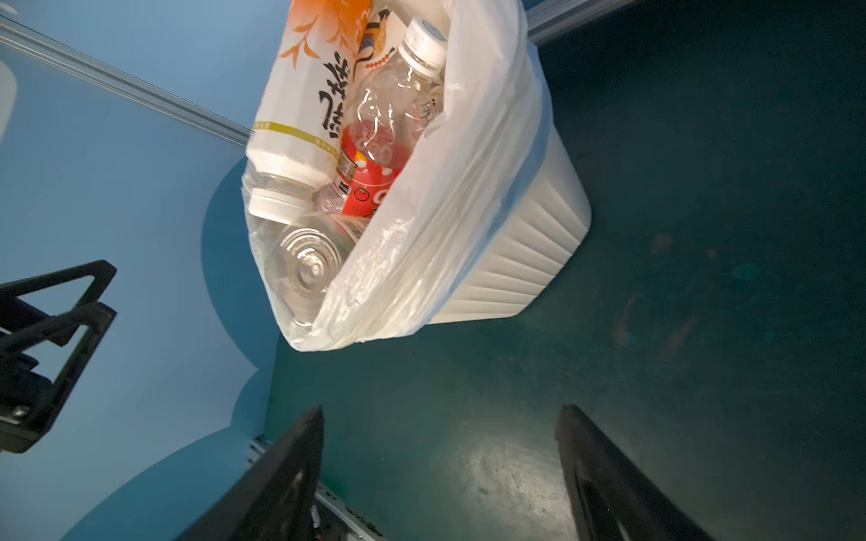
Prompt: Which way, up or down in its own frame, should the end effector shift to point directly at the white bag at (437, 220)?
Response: Move the gripper up.

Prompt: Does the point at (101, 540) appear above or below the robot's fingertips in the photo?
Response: In the photo, the point at (101, 540) is below the robot's fingertips.

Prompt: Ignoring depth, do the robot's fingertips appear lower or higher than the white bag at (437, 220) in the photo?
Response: The robot's fingertips are lower in the photo.

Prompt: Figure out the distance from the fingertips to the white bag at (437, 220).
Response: My estimate: 3.7 in.

